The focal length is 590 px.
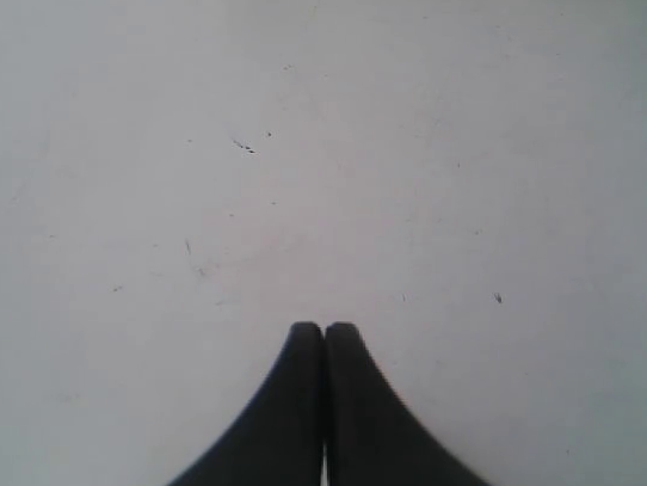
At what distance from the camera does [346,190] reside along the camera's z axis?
0.294 metres

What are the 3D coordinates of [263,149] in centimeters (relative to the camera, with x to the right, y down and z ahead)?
(-3.2, -5.0, 31.2)

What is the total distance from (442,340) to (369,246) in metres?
0.055

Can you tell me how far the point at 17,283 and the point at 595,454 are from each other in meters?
0.238

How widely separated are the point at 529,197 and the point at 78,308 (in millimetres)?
217

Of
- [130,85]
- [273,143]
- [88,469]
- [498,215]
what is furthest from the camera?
[130,85]

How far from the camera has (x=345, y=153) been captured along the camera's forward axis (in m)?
0.311

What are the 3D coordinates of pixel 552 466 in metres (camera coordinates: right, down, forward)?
(0.080, 0.078, 0.214)

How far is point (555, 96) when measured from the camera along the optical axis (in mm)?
348

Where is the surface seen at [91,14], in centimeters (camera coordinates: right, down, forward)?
(-15.8, -15.5, 39.2)

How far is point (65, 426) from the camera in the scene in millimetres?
217

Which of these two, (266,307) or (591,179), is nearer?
(266,307)

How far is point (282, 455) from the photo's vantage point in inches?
2.90

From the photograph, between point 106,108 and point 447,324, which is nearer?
point 447,324

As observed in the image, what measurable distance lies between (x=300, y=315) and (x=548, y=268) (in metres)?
0.114

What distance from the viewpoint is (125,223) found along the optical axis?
0.907ft

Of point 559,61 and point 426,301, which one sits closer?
point 426,301

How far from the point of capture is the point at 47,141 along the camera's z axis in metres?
0.311

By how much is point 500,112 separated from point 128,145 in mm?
209

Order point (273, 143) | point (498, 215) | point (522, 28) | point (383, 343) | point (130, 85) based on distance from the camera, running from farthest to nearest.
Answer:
1. point (522, 28)
2. point (130, 85)
3. point (273, 143)
4. point (498, 215)
5. point (383, 343)

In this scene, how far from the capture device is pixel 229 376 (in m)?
0.230

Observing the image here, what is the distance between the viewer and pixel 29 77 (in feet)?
1.136

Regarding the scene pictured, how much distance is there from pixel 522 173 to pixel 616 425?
13.2cm
